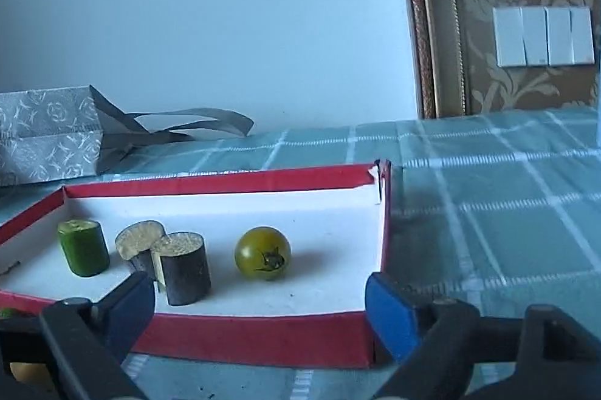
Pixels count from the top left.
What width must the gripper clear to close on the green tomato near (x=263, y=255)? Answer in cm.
3 centimetres wide.
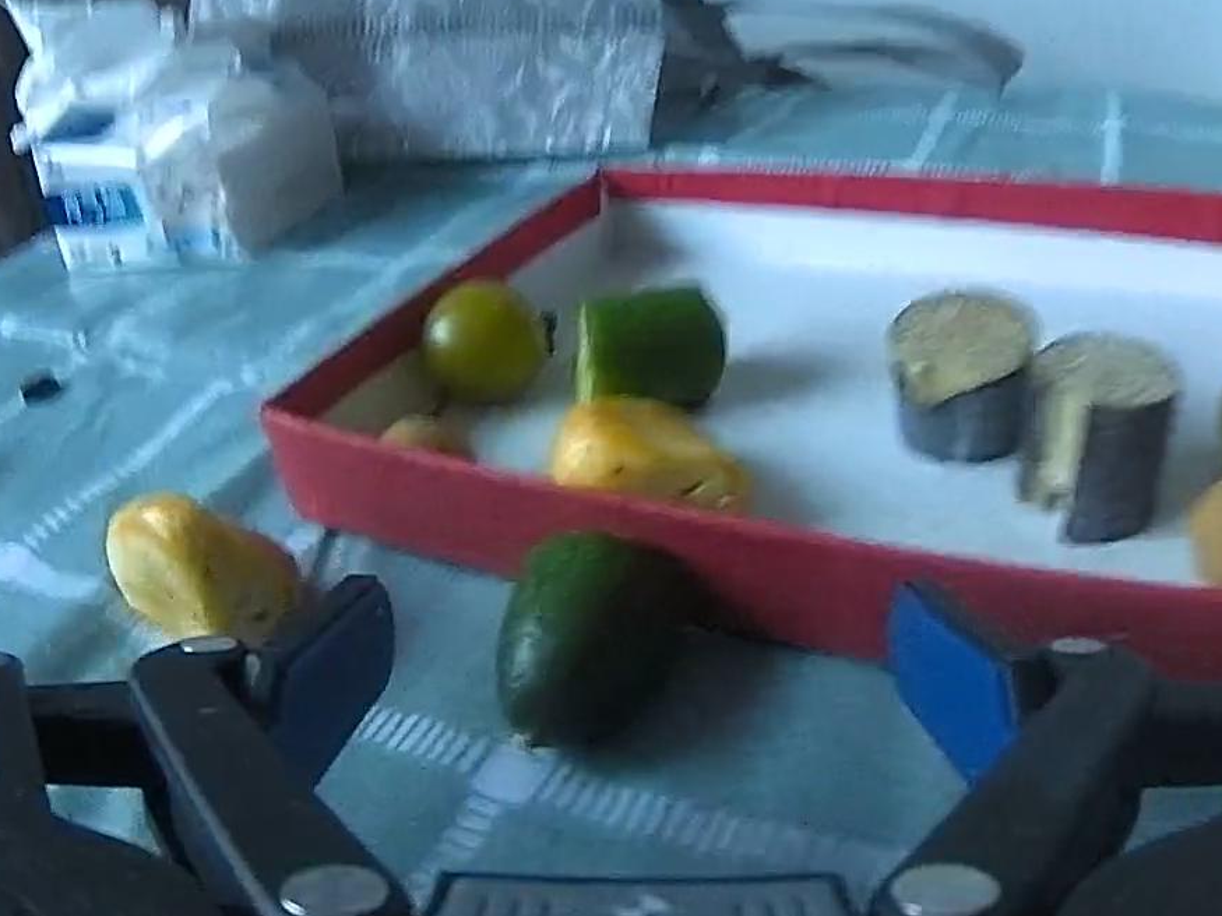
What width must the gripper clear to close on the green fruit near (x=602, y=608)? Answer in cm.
3 centimetres wide.
